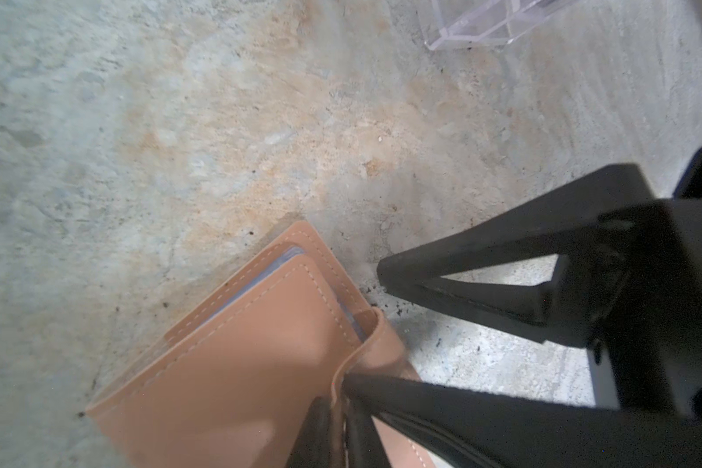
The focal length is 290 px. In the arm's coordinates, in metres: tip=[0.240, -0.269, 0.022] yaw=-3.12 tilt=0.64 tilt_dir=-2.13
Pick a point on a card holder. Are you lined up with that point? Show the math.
Card holder: pixel (247, 363)
Where the gripper would land if lowered vertically: (319, 391)
Gap right in the picture ≈ -0.026 m
Gap up in the picture ≈ 0.013 m
Picture right, in the arm's axes = (cos(yaw), sin(yaw)) = (cos(-3.12), sin(-3.12)) = (-1.000, -0.022)
Picture up, in the arm's axes = (-sin(yaw), cos(yaw)) = (0.022, -1.000)
Move = gap right × picture right + gap up × picture up = -0.026 × (-1.000, -0.022) + 0.013 × (0.022, -1.000) = (0.026, -0.012) m
Goal = tip + move = (0.240, -0.269) + (0.026, -0.012) = (0.266, -0.281) m
Distance to move = √(0.026² + (-0.012)²) = 0.029 m
Lined up (within 0.02 m)? 0.029 ≥ 0.02, so no
